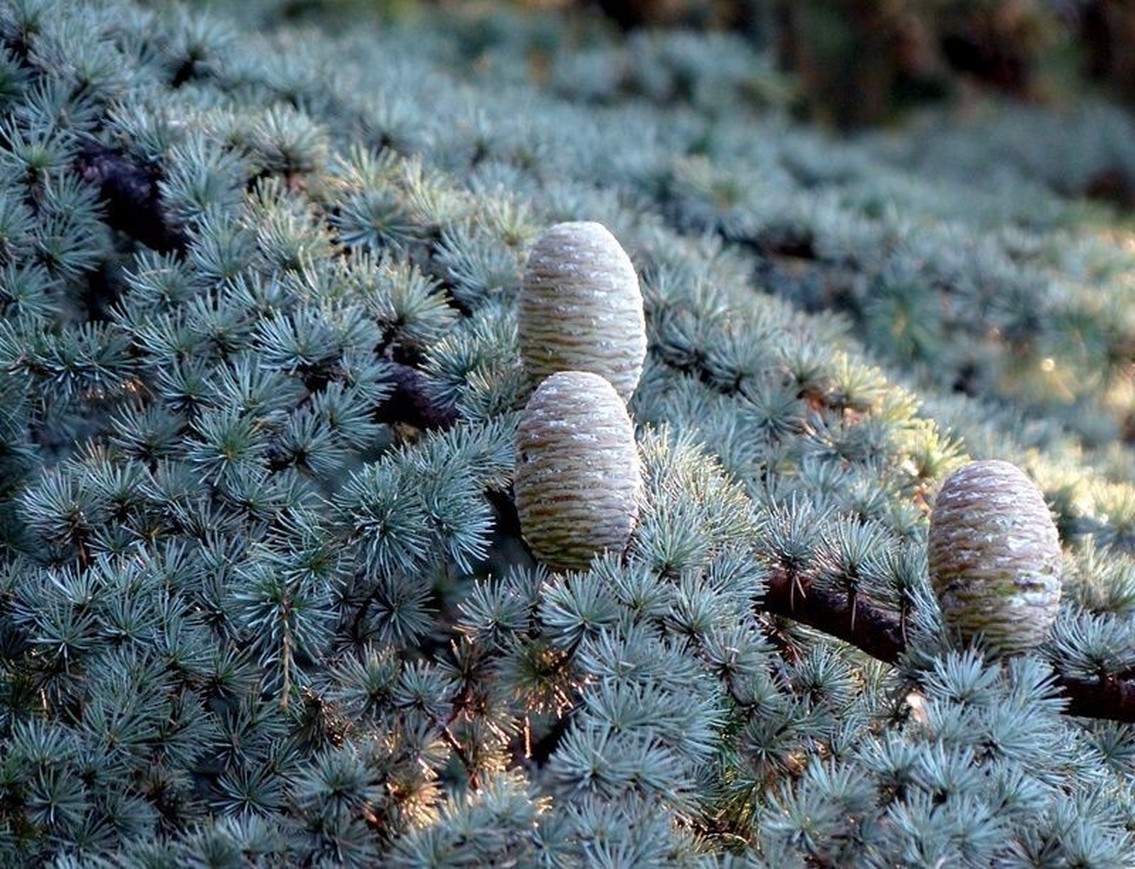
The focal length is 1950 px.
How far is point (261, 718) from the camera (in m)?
0.73
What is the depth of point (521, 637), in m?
0.71
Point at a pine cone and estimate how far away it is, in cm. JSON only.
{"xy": [576, 471], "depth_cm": 71.7}
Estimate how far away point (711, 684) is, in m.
0.69
